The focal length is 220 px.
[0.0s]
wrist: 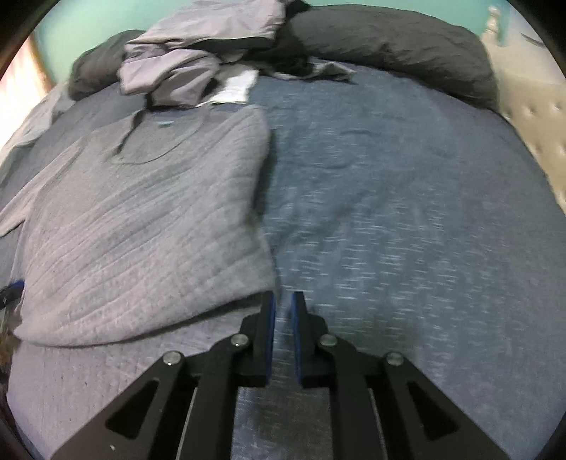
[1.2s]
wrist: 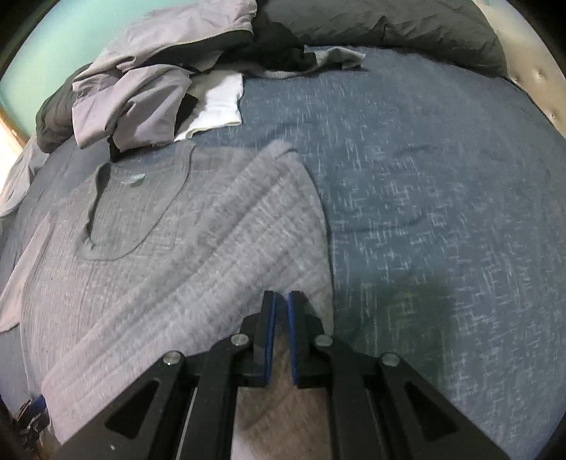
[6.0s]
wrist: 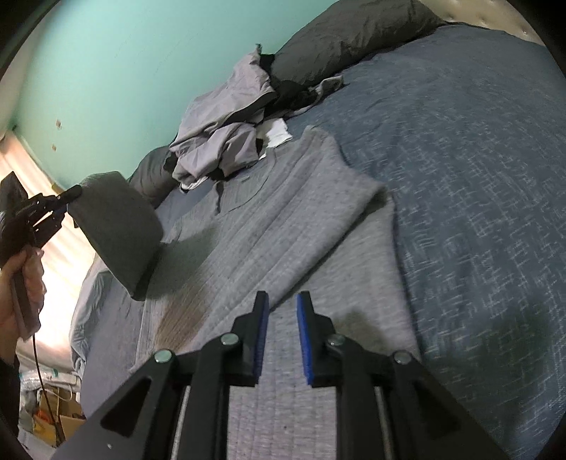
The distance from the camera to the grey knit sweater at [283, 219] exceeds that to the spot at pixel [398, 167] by 51 millimetres.
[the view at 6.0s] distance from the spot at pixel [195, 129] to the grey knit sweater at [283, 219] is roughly 426 millimetres
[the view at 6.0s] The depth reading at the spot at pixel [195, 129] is 486 millimetres.
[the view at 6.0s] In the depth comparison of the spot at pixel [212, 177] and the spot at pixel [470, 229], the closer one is the spot at pixel [470, 229].
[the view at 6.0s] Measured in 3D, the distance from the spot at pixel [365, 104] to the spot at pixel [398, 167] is 219 millimetres.
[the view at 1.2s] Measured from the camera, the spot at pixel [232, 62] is 257 millimetres away.
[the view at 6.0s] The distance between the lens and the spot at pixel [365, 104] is 326 millimetres.
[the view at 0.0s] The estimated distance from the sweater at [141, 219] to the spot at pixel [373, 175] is 234 millimetres.
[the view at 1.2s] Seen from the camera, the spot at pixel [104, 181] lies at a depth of 211 millimetres.
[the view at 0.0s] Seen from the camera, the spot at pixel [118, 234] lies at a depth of 161 millimetres.
